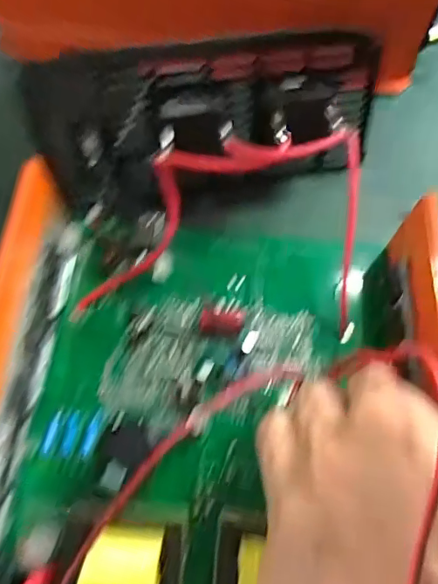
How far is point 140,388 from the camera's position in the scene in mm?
244

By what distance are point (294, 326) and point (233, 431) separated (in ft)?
0.197

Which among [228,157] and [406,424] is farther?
[228,157]

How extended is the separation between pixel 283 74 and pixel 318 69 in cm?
2.0

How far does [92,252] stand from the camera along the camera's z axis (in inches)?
10.57

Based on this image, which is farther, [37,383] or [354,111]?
[354,111]

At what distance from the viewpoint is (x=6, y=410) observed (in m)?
0.222

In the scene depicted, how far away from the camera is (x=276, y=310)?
0.260 m

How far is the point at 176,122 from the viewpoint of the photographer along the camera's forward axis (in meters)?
0.233

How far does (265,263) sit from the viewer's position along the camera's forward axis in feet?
0.874

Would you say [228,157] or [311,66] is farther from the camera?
[311,66]

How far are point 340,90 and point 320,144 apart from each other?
5.6 centimetres

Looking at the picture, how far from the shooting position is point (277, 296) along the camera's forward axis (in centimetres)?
26.3

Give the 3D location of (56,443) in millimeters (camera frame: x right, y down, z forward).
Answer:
(-74, 68, 237)

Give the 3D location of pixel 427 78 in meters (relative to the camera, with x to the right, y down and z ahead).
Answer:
(0.146, -0.150, 0.326)

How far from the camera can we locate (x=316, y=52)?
23.9cm

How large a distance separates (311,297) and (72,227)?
0.437 ft

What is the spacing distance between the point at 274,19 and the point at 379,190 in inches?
7.16

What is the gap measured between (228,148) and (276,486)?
0.141 meters

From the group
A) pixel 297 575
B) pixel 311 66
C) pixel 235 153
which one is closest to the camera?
pixel 297 575

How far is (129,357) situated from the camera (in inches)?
9.86

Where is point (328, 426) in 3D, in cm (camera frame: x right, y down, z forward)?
(3.6, 4.3, 16.5)

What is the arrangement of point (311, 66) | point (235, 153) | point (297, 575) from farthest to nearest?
point (311, 66), point (235, 153), point (297, 575)
